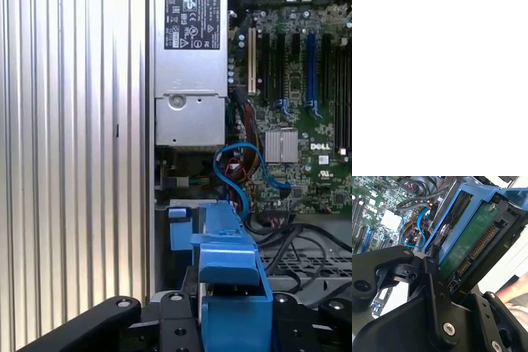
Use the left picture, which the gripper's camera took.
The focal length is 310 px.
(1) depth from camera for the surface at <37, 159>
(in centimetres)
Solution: 45.4 centimetres.
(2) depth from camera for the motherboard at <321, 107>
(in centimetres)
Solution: 41.1 centimetres.
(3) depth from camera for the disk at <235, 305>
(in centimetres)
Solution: 10.2 centimetres.
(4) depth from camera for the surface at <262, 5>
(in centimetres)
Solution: 41.2 centimetres.
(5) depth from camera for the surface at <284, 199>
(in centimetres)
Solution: 41.9 centimetres.
